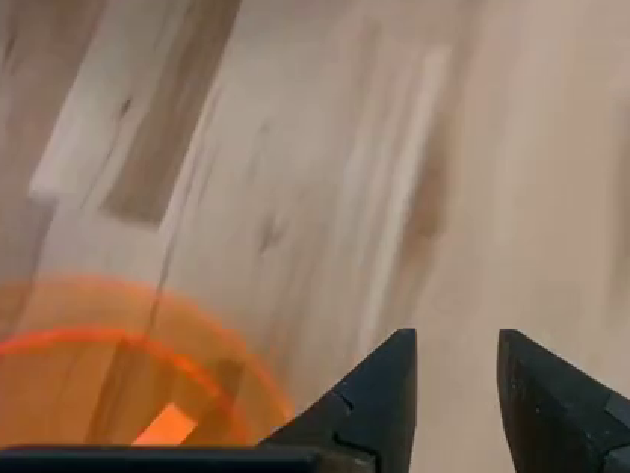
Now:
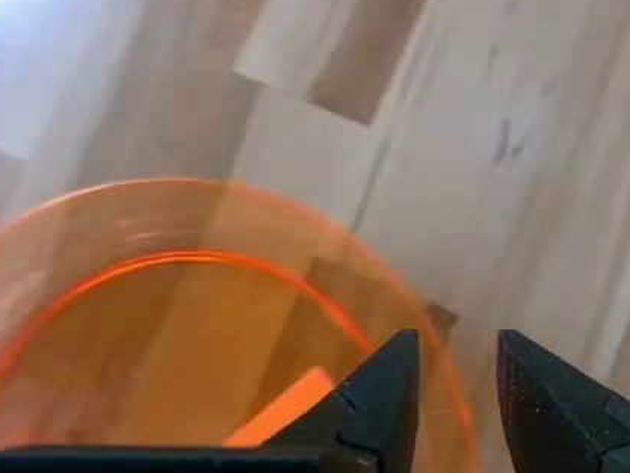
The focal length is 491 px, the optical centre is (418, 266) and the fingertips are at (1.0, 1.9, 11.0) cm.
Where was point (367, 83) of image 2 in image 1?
[153, 194]
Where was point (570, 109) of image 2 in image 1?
[315, 208]
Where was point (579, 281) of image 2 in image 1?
[335, 320]
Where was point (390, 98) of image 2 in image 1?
[173, 205]
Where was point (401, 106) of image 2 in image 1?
[183, 211]
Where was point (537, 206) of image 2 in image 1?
[298, 274]
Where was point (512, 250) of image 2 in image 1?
[284, 304]
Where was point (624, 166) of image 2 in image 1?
[357, 241]
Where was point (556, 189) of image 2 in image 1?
[311, 261]
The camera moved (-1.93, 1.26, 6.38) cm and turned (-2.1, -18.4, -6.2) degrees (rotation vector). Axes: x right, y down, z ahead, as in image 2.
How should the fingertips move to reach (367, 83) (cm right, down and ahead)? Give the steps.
Same point in image 1: (153, 194)
Lens distortion: small
Without the rotation = (153, 194) rotated by (2.1, 18.4, 6.2) degrees = (339, 166)
Parallax in y = 166 - 83 = 83 px
Pixels from centre = 166 - 266 = -100 px
Depth = (focal length * move down - pixels from centre * move ahead) / parallax = (491 * 1.26 - (-100) * 6.38) / 83 = (618.66 - (-638)) / 83 = 1256.66 / 83 = 15.1 cm
Right of the camera = (x - centre x) * depth / focal length = (367 - 418) * 15.1 / 491 = -1.6 cm
Down from the camera = (y - centre y) * depth / focal length = (83 - 266) * 15.1 / 491 = -5.6 cm
From the fingertips = (right, down, depth) - fingertips = (-1.6, -5.6, 15.1) - (1.0, 1.9, 11.0) = (-2.6, -7.5, 4.1) cm
Would closing now pinch that exact spot? no
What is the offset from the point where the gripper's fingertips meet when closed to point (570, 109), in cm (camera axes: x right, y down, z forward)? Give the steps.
Same point in image 1: (315, 208)
Lens distortion: small
Without the rotation = (315, 208) rotated by (2.1, 18.4, 6.2) degrees = (482, 188)
Parallax in x = 482 - 570 = -88 px
Pixels from centre = 482 - 418 = 64 px
Depth = (focal length * move right - pixels from centre * move ahead) / parallax = (491 * (-1.93) - 64 * 6.38) / (-88) = (-947.63 - 408.32) / (-88) = -1355.95 / (-88) = 15.4 cm
Right of the camera = (x - centre x) * depth / focal length = (570 - 418) * 15.4 / 491 = 4.8 cm
Down from the camera = (y - centre y) * depth / focal length = (109 - 266) * 15.4 / 491 = -4.9 cm
From the fingertips = (right, down, depth) - fingertips = (4.8, -4.9, 15.4) - (1.0, 1.9, 11.0) = (3.8, -6.8, 4.4) cm
Would closing now pinch that exact spot? no
